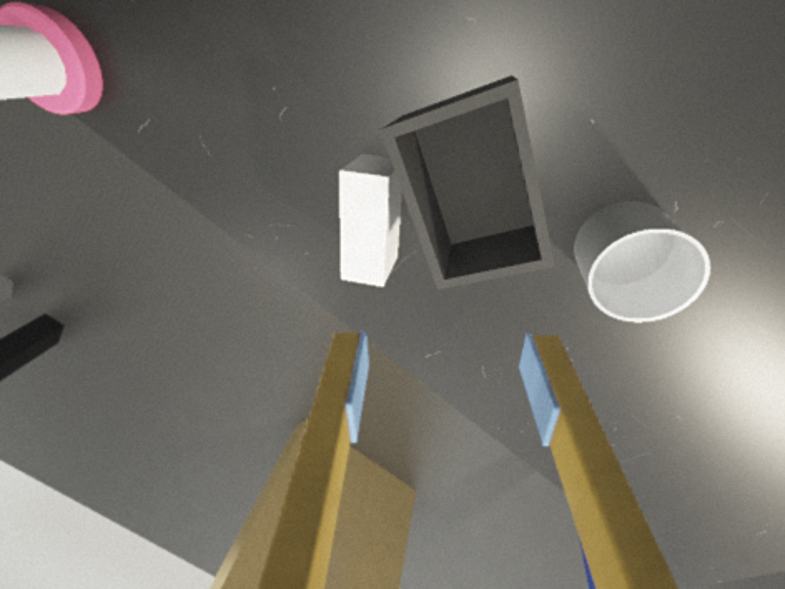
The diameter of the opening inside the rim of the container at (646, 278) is 8 cm.
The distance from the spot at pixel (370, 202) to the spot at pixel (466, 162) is 9 cm.
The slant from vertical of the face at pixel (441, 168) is 90 degrees.
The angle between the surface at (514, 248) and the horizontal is 90 degrees.
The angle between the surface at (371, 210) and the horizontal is 0 degrees.
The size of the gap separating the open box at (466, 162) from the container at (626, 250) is 3 cm.
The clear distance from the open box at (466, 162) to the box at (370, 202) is 1 cm.
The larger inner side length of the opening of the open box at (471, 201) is 12 cm.
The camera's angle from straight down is 36 degrees.
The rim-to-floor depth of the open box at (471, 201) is 7 cm.
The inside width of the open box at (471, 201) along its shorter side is 8 cm.
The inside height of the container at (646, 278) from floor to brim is 6 cm.
